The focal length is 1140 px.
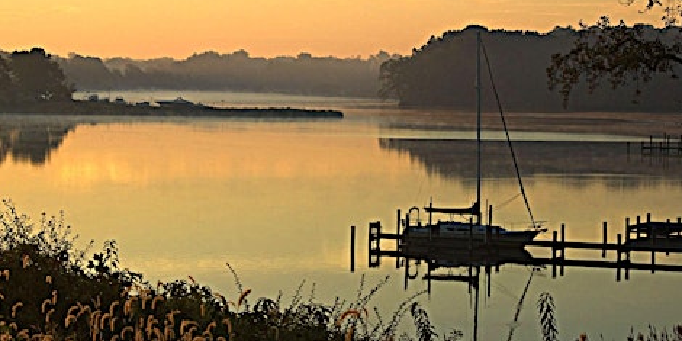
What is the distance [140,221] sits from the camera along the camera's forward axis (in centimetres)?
5212

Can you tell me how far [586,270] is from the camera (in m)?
40.7

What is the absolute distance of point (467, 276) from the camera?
40.3 metres

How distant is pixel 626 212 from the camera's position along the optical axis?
57937mm

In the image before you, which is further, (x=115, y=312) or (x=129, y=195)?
(x=129, y=195)

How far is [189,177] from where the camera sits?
78002 millimetres

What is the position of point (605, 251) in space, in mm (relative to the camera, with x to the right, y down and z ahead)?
(10311, 3164, 44145)

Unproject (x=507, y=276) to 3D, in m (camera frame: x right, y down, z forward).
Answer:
(5.90, 3.76, 40.29)

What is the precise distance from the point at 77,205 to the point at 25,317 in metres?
47.6

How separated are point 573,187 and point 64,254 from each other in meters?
58.0

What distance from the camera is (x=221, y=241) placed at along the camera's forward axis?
149ft

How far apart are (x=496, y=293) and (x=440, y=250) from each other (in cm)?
711

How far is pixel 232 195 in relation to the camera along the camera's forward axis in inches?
2604

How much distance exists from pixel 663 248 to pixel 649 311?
8.67 metres

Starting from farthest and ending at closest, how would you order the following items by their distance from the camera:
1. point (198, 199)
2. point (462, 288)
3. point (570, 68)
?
point (198, 199), point (462, 288), point (570, 68)

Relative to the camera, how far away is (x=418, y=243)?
43.6 m

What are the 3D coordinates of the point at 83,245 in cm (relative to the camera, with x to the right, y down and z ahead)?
(-999, 293, 4419)

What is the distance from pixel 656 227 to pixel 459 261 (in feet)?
25.9

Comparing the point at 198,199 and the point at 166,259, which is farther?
the point at 198,199

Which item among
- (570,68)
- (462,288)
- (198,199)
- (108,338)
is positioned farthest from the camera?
(198,199)

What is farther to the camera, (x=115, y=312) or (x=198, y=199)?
(x=198, y=199)

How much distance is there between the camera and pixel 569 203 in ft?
203

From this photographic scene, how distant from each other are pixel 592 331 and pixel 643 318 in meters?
3.18
